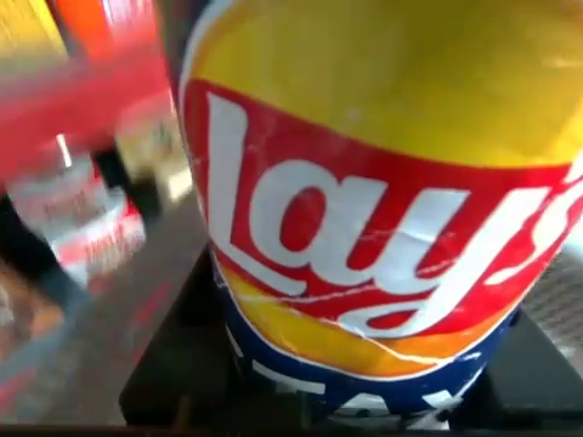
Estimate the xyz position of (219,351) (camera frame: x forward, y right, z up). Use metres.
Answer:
(0.080, -0.014, -0.026)

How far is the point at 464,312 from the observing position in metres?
0.059

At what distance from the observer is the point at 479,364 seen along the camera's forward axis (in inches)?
2.78

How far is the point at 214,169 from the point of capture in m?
0.055

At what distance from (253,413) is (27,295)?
0.470m

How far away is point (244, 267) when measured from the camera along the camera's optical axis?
0.062 meters

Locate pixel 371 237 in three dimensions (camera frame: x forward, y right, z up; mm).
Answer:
(52, 10, -2)

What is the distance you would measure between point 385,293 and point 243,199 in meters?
0.024

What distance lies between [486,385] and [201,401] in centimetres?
5.3

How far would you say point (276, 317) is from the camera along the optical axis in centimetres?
6.4

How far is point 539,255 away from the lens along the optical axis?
0.055 metres

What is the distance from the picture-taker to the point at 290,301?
6.1 cm

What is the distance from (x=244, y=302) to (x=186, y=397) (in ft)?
0.070

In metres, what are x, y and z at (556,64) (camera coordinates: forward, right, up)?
(0.039, 0.026, 0.015)

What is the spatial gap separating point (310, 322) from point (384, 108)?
35mm

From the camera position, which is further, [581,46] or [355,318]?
[355,318]

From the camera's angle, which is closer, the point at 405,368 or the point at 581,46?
the point at 581,46

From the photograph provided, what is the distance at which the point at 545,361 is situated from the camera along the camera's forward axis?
0.078 metres

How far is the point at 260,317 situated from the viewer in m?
0.066
